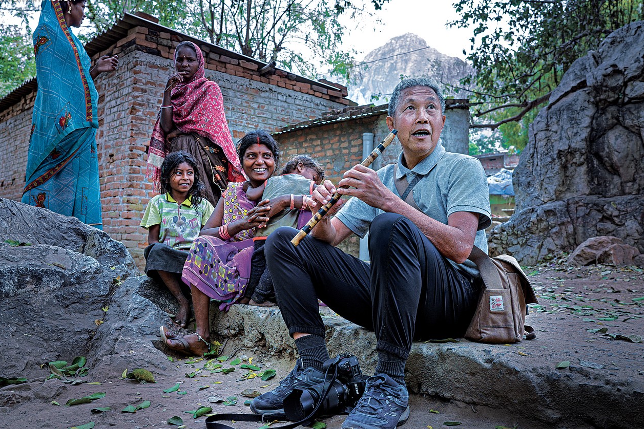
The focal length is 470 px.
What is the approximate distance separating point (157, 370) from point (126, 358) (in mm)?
173

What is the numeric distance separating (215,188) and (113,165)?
3.11m

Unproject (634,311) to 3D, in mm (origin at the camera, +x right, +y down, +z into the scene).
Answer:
(2236, 695, 3292)

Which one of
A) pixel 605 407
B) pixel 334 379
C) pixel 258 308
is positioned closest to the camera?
pixel 605 407

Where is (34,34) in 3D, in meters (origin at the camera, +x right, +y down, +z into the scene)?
(-2.42, -1.52, 4.02)

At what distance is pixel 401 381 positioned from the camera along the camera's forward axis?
1.65 m

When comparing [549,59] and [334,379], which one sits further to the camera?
[549,59]

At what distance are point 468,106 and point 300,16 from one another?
9.64m

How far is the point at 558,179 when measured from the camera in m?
6.88

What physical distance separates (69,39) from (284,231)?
3330 mm

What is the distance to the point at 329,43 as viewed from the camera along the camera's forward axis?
15.2m

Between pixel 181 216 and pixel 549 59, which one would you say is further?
pixel 549 59

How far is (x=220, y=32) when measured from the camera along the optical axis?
14.3 m

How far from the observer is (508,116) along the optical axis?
13.9 metres

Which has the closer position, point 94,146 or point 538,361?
point 538,361

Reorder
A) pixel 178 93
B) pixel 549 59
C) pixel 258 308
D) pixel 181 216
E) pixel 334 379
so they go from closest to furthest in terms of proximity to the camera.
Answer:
pixel 334 379 < pixel 258 308 < pixel 181 216 < pixel 178 93 < pixel 549 59

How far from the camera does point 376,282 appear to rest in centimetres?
165

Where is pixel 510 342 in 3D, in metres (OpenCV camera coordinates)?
(0.74, 0.50, 1.82)

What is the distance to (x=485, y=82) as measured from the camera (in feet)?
30.8

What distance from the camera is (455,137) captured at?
686cm

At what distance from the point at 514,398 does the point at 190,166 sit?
267 cm

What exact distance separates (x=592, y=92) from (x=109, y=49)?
7093mm

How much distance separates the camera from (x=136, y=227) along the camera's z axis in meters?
6.21
